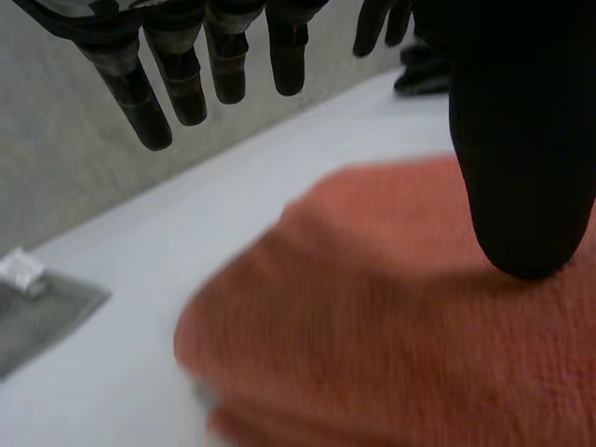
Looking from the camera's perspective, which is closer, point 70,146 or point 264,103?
point 70,146

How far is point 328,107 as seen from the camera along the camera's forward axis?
73.5 cm

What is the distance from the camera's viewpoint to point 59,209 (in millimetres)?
586

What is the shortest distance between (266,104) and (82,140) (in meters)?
0.35

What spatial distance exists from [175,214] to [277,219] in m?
0.19

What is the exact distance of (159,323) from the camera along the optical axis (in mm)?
263

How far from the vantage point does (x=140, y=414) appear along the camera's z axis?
19.5 cm

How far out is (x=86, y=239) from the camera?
51.4 cm

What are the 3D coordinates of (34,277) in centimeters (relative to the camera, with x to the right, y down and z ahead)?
(-22.5, 4.4, 30.8)

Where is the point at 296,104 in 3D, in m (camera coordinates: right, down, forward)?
(-0.005, -0.263, 0.789)

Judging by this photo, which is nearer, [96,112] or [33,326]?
[33,326]

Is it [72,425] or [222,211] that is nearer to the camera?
[72,425]

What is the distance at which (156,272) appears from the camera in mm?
336

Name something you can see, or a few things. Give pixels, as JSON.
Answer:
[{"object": "orange towel", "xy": [391, 318]}]

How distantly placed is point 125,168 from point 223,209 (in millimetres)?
307

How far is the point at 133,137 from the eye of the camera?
0.62 metres

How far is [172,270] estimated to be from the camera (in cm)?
32.9

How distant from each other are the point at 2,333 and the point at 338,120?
0.51 meters
